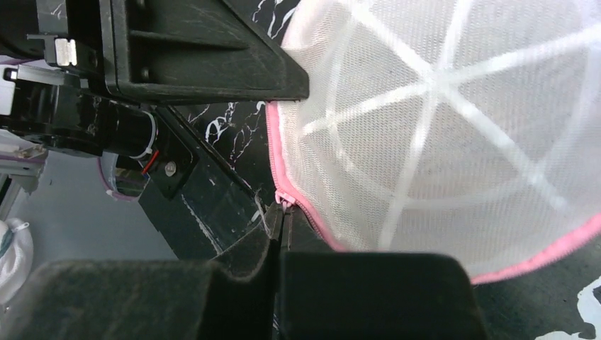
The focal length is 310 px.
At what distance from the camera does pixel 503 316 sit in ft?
0.660

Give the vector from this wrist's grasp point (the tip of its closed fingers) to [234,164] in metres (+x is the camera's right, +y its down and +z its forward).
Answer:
(-0.065, -0.027, 0.190)

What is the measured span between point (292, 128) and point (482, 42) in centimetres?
8.0

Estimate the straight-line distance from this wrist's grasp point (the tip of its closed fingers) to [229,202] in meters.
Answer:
0.203

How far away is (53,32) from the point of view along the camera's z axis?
11.0cm

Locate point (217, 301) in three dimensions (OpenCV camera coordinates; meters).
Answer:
(-0.010, 0.016, 0.038)

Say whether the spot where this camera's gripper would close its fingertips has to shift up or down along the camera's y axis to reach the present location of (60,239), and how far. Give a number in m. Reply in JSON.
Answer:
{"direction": "down", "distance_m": 0.095}

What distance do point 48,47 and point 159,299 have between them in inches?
4.81

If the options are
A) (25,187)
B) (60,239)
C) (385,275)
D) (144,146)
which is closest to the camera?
(385,275)

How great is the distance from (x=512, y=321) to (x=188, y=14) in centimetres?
25.9

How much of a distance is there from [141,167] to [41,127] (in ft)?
0.454

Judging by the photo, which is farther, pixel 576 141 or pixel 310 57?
pixel 310 57

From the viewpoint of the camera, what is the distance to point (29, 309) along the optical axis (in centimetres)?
3.0

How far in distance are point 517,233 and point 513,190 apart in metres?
0.014

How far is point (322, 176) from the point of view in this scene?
131 millimetres

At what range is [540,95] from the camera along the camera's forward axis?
0.098 metres

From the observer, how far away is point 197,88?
135 mm

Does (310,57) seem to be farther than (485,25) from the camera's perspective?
Yes

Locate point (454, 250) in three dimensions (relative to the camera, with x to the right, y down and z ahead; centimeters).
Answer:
(5.4, 2.7, 10.8)

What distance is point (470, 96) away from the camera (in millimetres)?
104

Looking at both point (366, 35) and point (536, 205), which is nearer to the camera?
point (536, 205)

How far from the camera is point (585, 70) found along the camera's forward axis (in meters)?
0.093

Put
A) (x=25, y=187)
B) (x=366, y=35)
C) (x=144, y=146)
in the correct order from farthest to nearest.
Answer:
(x=25, y=187), (x=144, y=146), (x=366, y=35)

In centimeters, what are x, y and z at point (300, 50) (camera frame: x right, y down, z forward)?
(0.0, -6.0, 15.0)

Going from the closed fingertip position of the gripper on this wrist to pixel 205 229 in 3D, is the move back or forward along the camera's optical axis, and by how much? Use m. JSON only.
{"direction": "forward", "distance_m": 0.196}

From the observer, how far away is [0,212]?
666 mm

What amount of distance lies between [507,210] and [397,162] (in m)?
0.039
